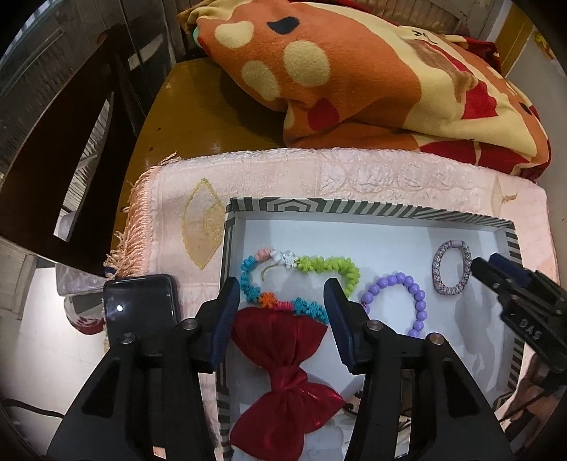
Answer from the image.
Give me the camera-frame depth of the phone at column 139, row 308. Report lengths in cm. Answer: 13.9cm
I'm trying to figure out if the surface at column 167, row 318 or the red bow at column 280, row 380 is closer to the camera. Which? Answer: The red bow at column 280, row 380
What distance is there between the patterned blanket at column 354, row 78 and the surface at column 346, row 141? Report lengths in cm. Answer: 7.7cm
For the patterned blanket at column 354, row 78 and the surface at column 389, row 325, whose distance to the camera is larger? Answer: The surface at column 389, row 325
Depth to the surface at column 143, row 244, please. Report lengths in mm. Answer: 156mm
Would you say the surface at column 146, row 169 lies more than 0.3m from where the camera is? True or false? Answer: False
